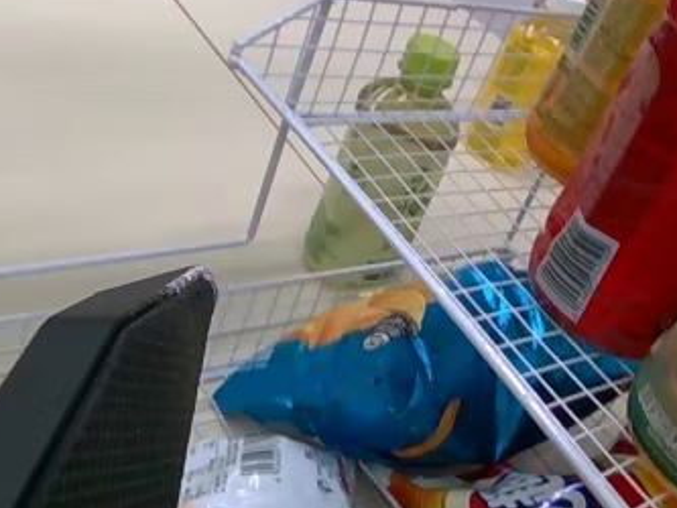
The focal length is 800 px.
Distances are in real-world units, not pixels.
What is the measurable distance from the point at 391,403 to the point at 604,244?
0.096 m

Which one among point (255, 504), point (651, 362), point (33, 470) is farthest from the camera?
point (255, 504)

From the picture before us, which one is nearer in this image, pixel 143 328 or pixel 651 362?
pixel 143 328

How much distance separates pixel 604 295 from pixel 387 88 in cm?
20.6

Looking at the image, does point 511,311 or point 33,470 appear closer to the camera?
point 33,470

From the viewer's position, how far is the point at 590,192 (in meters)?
0.238

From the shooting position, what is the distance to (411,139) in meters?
0.409

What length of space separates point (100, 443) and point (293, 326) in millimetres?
357

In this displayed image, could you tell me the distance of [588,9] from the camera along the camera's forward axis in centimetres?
31.1

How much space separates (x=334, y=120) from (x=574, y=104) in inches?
3.89

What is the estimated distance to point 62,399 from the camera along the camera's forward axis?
6.9cm

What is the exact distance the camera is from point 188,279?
9.6 cm

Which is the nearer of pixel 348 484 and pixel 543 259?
pixel 543 259

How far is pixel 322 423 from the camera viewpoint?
1.063 ft

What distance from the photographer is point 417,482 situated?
333 millimetres

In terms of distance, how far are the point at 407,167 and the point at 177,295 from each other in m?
0.333

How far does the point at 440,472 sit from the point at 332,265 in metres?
0.147

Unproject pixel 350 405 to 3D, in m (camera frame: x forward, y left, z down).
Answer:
(0.297, -0.005, 0.056)

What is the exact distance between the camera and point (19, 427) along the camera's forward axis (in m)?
0.067

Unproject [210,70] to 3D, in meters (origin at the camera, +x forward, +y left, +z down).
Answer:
(0.622, 0.097, -0.142)

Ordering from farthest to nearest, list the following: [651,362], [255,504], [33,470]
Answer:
1. [255,504]
2. [651,362]
3. [33,470]

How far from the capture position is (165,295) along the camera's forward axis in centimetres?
9.0

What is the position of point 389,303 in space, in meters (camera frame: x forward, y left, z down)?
(0.307, -0.020, 0.019)
